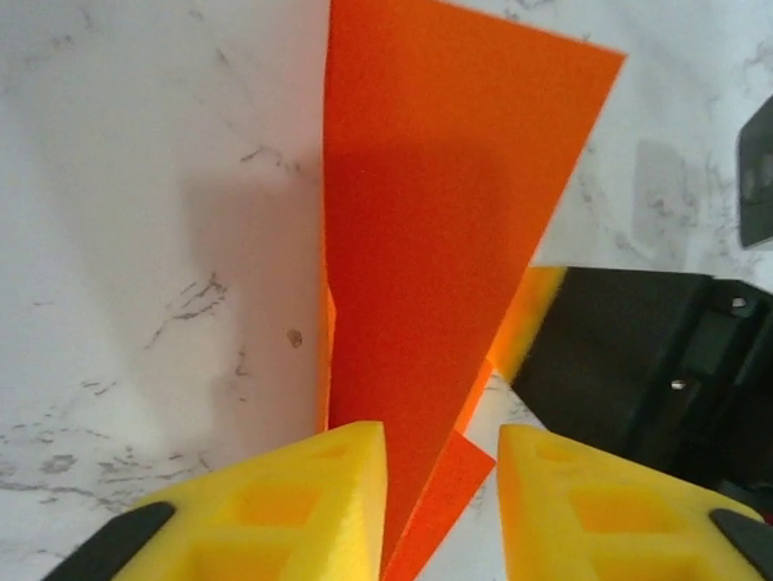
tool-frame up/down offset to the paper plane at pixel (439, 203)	2.9 cm up
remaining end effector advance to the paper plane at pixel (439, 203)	4.4 cm
